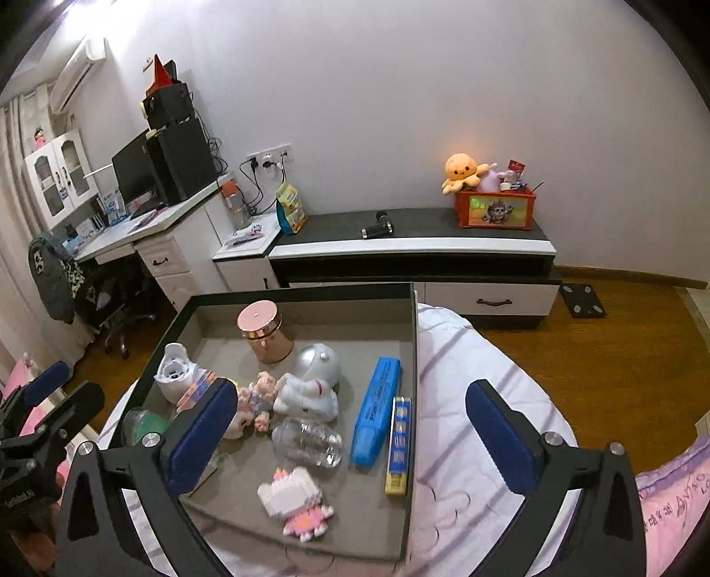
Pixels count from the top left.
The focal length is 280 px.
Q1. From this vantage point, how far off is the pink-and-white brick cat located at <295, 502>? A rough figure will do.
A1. Roughly 15 centimeters from the viewpoint.

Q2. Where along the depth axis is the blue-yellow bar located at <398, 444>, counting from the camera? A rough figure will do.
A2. 18 centimeters, roughly.

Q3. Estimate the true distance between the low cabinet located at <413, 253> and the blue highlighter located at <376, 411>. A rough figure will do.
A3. I'd say 80 centimeters.

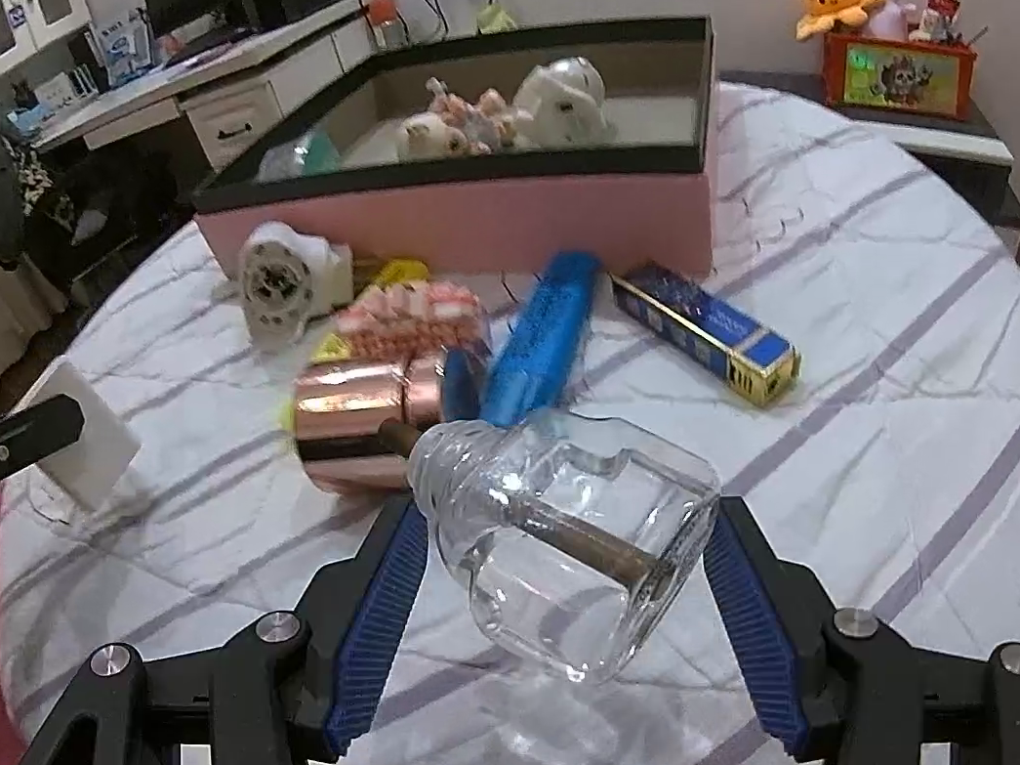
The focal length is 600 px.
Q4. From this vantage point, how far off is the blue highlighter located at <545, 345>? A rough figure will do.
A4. Roughly 21 centimeters from the viewpoint.

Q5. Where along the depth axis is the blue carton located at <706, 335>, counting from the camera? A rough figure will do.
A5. 20 centimeters, roughly.

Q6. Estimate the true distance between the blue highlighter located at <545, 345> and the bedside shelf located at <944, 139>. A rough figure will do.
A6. I'd say 110 centimeters.

